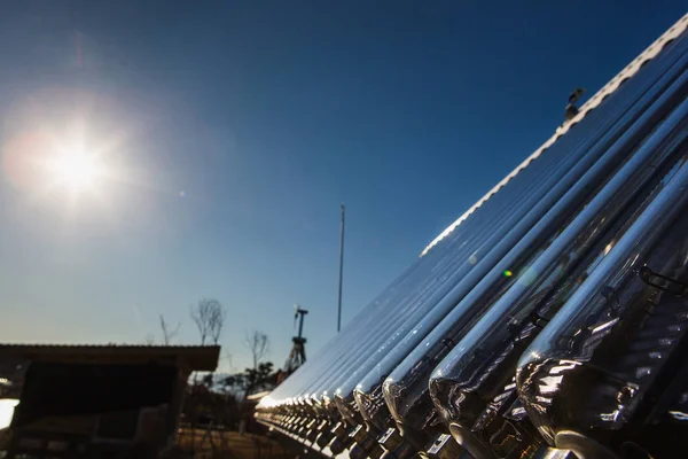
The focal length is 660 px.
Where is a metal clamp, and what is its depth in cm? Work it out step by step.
Pixel: (662, 281)
Opposite edges: (638, 271), (687, 292)
Size in the image = sqrt((687 - 638)^2 + (292 - 271)^2) = 53 px
Real size: about 3.5 cm
Distance from the camera = focal length * real size / size in the image = 660 * 3.5 / 53 = 43.6 cm
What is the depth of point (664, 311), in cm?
41.4
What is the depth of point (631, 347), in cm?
38.8
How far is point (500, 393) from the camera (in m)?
0.476
